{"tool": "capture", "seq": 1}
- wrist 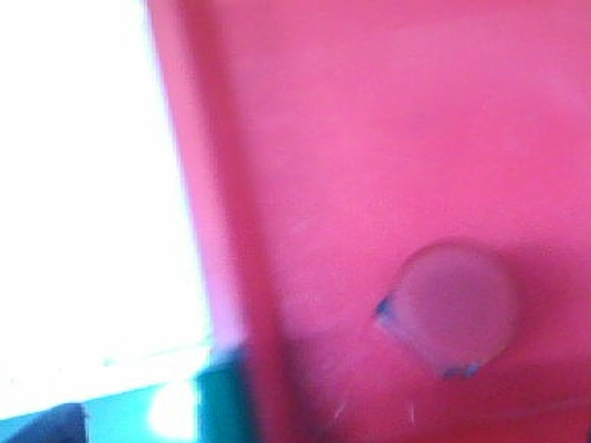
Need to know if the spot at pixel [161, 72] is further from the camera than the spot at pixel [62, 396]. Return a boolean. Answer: True
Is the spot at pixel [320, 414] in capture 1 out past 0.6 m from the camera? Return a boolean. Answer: False
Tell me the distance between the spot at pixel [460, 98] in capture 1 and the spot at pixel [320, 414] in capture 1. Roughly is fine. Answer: 0.14 m or so.
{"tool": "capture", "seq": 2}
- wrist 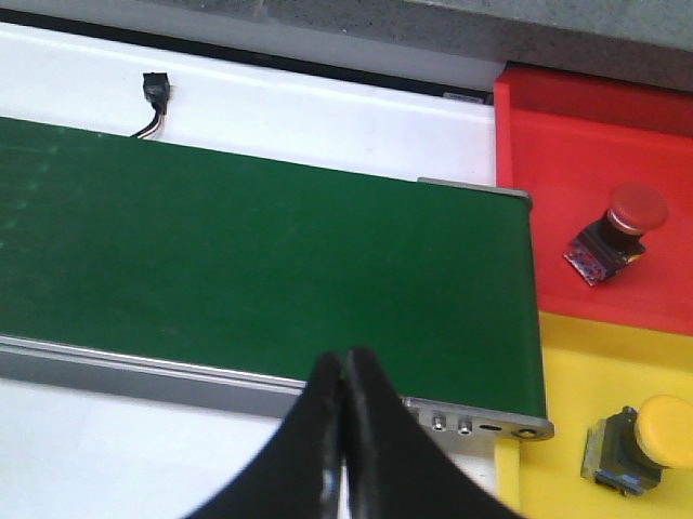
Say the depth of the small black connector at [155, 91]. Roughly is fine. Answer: Roughly 0.47 m from the viewpoint.
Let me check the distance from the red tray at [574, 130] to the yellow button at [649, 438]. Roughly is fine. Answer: approx 0.32 m
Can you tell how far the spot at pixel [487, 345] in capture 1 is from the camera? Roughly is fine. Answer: 0.22 m, roughly.
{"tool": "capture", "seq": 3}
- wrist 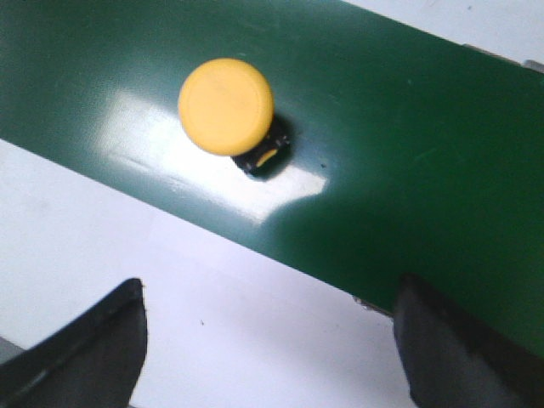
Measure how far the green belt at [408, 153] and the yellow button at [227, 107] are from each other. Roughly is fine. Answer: Looks like 0.12 m.
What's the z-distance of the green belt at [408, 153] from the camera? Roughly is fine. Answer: It's roughly 0.23 m from the lens.
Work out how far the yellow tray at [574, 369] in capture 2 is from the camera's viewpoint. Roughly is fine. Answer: I'd say 0.37 m.
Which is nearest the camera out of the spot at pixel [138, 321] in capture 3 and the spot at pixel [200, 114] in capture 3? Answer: The spot at pixel [138, 321] in capture 3 sits closer.
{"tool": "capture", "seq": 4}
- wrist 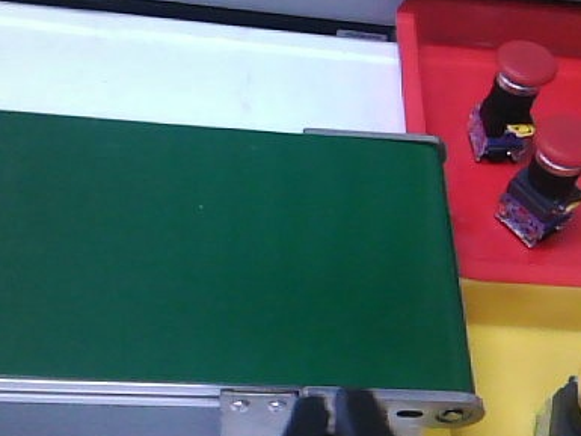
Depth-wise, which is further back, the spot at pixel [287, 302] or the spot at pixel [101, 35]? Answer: Looks like the spot at pixel [101, 35].
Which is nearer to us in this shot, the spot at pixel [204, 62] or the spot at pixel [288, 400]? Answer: Looks like the spot at pixel [288, 400].
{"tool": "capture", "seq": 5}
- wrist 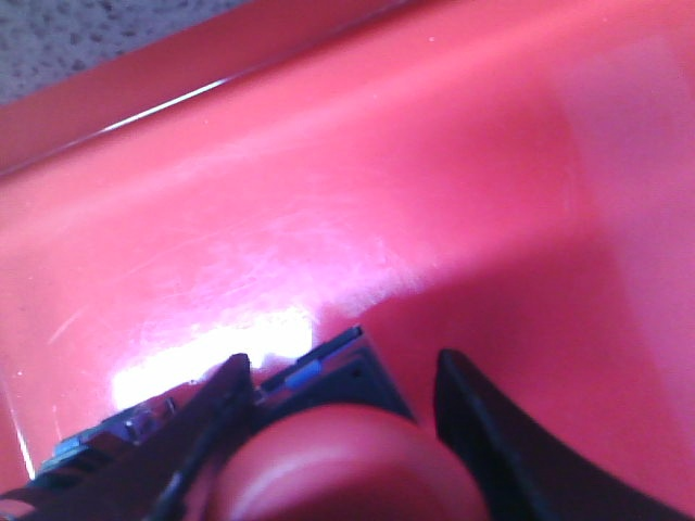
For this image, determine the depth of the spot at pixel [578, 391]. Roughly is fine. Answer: That's 0.15 m.
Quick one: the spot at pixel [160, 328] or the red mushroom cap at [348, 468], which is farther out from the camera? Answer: That would be the spot at pixel [160, 328].
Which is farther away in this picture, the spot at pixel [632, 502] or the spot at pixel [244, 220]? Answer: The spot at pixel [244, 220], by depth.
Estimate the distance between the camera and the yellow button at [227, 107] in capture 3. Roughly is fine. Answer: 0.16 m.
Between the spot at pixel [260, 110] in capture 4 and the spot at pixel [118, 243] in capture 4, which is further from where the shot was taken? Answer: I think the spot at pixel [260, 110] in capture 4.
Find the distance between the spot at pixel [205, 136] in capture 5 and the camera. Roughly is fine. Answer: 0.17 m from the camera.
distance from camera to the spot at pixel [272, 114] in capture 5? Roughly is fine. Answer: It's about 0.17 m away.
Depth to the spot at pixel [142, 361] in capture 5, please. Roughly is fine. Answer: 0.17 m, roughly.
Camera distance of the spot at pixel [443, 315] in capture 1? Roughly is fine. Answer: The spot at pixel [443, 315] in capture 1 sits about 0.22 m away.
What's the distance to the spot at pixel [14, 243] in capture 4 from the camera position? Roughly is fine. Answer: It's about 0.34 m away.
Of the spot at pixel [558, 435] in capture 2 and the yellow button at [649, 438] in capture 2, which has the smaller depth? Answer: The yellow button at [649, 438] in capture 2, it seems.
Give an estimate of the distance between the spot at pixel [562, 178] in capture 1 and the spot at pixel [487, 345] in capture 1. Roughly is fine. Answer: About 0.11 m.
